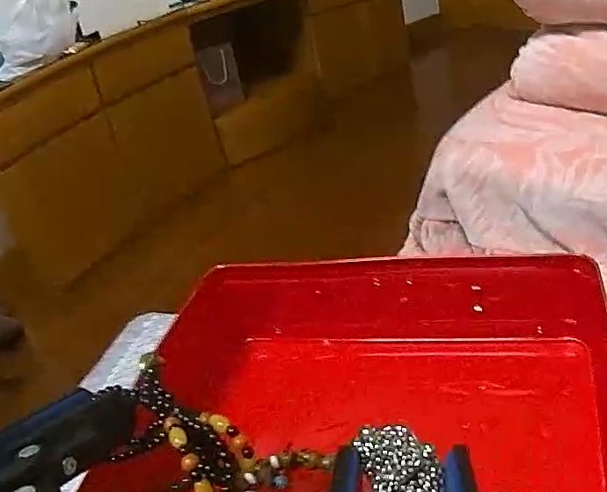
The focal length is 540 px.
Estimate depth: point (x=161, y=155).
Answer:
5.5 feet
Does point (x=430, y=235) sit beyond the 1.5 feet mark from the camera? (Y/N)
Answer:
Y
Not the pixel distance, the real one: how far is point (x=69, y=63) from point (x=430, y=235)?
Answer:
3.9 feet
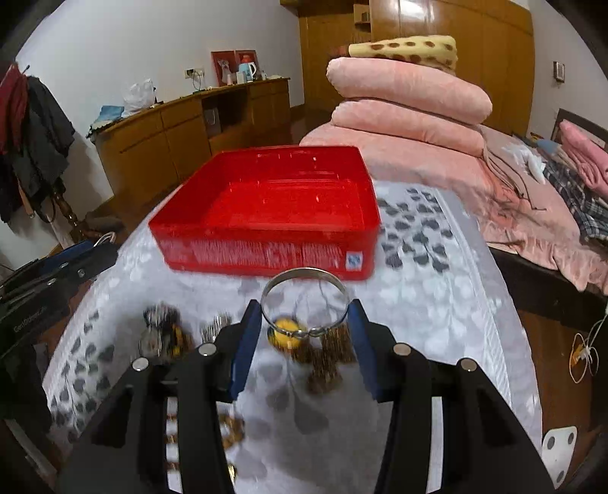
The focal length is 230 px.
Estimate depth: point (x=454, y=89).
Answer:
1.8 feet
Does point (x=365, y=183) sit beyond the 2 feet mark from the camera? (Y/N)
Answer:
N
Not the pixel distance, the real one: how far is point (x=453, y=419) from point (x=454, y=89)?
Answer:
3.0 feet
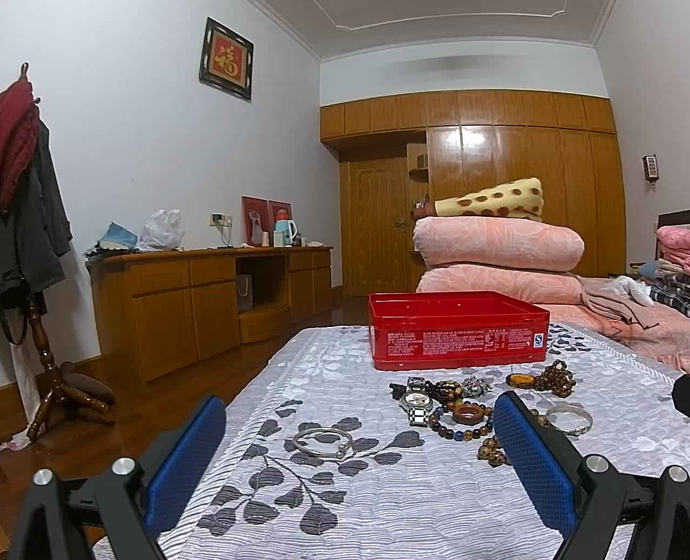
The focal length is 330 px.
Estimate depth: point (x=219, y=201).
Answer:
7.9 feet
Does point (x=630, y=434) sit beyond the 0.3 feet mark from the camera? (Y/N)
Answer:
Y
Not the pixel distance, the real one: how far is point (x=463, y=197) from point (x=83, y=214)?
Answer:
6.2 feet
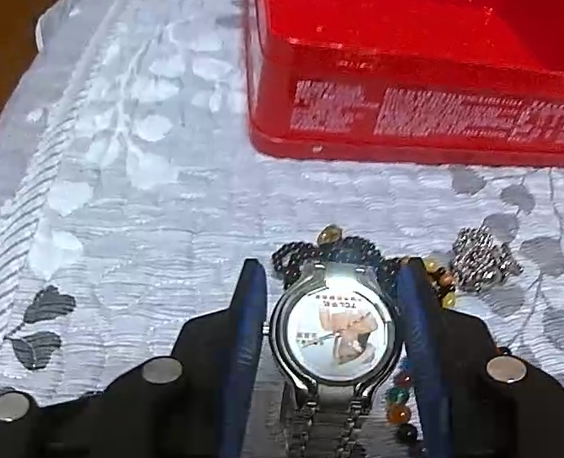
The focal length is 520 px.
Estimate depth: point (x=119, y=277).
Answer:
0.7 feet
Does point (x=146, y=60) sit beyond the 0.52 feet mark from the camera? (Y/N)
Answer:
Y
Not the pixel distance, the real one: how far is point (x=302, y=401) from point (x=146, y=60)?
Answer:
0.8 feet
